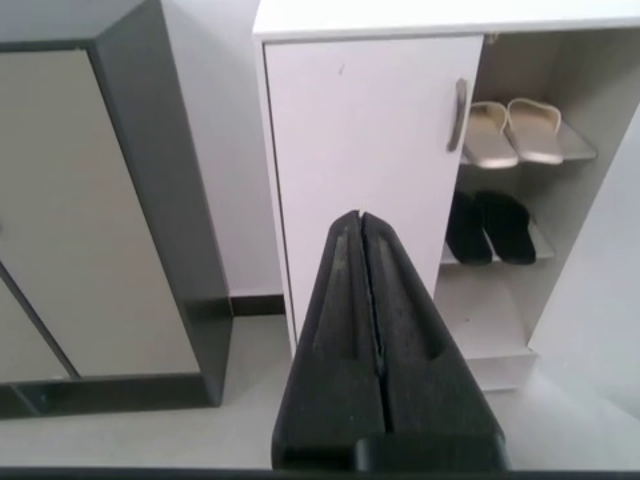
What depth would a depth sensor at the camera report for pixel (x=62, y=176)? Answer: 57.5 centimeters
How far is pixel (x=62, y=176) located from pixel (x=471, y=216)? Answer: 69.4 centimeters
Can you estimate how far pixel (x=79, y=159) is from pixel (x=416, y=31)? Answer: 43.1 centimeters
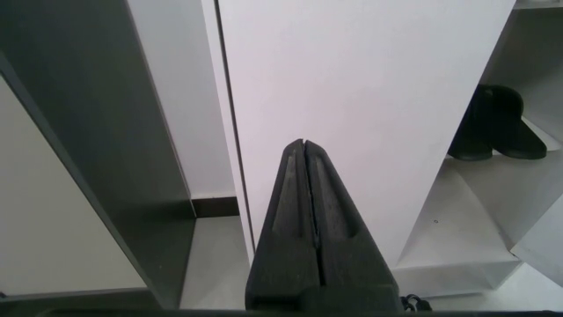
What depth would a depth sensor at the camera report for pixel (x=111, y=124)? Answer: 39.9 centimeters
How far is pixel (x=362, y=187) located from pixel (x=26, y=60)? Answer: 37.6 centimeters
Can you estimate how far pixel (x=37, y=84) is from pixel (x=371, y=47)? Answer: 31.1 centimeters
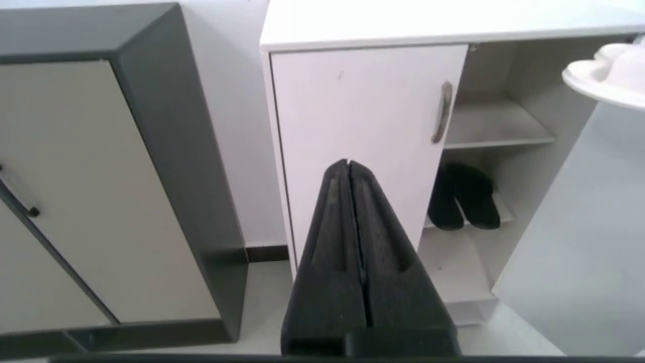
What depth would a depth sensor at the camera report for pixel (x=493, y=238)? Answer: 82.6 centimeters
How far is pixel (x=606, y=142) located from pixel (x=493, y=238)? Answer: 37.4 centimeters
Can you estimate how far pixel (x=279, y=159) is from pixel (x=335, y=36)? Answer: 18.4 centimeters
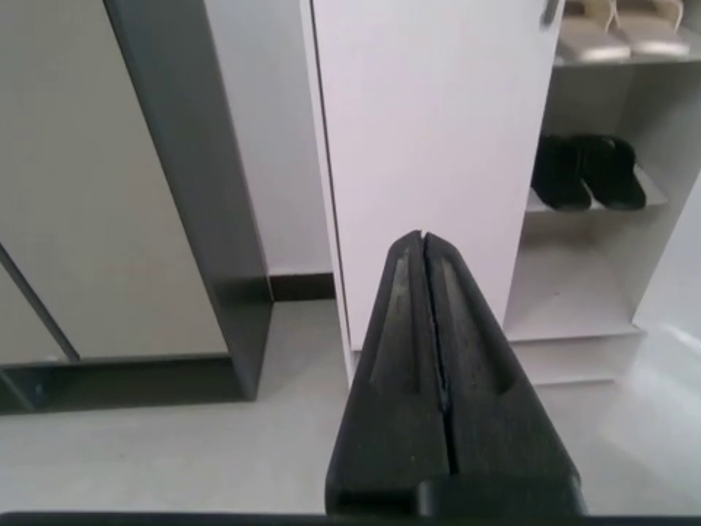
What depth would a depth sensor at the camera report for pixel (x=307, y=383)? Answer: 93.1 centimeters
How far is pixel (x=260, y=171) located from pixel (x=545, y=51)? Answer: 54.0 centimeters
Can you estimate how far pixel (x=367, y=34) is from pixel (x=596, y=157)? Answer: 46.5 centimeters
